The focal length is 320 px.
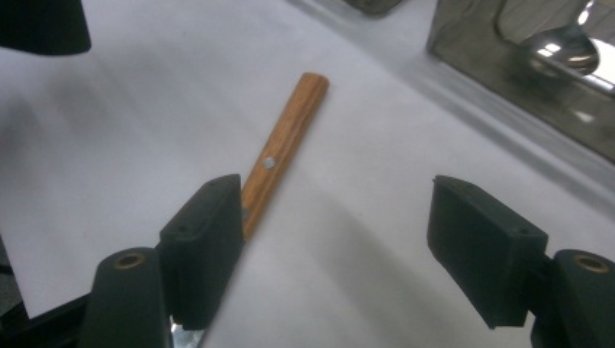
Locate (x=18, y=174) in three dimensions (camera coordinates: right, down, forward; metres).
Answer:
(-0.164, 0.000, 0.178)

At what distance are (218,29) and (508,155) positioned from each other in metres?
0.195

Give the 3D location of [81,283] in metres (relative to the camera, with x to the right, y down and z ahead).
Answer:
(-0.105, 0.051, 0.145)

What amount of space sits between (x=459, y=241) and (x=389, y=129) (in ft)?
0.304

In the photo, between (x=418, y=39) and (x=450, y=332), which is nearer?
(x=450, y=332)

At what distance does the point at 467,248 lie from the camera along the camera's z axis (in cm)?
8.0

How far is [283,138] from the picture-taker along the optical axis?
0.520 feet

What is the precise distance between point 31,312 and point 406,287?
0.167 meters

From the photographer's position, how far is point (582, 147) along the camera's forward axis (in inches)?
5.85

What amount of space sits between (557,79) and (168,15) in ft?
0.798

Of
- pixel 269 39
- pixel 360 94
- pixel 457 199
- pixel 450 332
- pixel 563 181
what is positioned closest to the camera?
pixel 457 199

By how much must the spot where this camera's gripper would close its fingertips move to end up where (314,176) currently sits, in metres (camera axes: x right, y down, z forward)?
(-0.005, -0.005, 0.046)

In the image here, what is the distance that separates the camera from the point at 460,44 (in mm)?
164

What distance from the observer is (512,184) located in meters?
0.146

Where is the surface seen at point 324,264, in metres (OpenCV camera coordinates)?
(0.007, 0.040, 0.138)

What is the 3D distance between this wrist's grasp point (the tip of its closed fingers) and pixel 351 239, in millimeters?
39

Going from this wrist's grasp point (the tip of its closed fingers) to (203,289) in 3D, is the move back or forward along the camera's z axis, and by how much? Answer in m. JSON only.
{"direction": "back", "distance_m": 0.044}

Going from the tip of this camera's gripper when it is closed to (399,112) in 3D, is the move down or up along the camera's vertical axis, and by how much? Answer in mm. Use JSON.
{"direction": "up", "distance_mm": 40}

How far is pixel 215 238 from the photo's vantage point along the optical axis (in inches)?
2.92

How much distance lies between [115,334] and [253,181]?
104mm

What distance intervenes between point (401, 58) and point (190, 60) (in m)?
0.134

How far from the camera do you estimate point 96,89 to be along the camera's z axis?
20.3cm

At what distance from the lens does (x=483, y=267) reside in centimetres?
7.4

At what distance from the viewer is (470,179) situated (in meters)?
0.149

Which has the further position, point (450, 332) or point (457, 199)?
point (450, 332)

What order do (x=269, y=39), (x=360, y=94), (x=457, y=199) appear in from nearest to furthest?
(x=457, y=199), (x=360, y=94), (x=269, y=39)

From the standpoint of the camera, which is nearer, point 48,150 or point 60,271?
point 60,271
